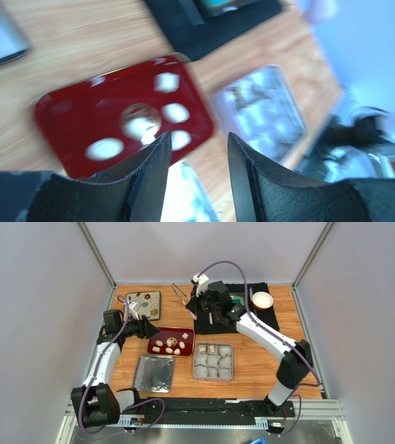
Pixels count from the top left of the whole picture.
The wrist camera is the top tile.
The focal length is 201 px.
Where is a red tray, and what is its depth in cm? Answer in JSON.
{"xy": [69, 120], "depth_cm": 25.8}
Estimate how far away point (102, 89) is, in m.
0.288
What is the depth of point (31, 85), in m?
0.247
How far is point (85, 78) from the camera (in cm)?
28.2
